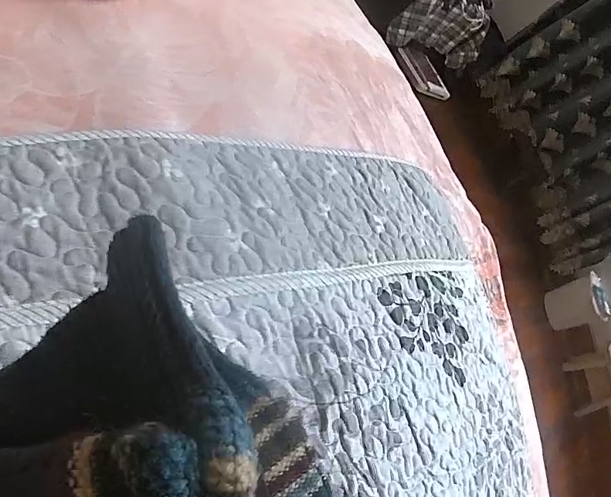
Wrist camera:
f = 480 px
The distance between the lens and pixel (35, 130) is 35 centimeters.
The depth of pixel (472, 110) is 230 centimeters.
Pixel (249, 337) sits 39 centimeters from the camera.
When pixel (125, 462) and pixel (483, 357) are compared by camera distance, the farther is pixel (483, 357).
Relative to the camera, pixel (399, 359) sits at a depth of 49 centimeters.
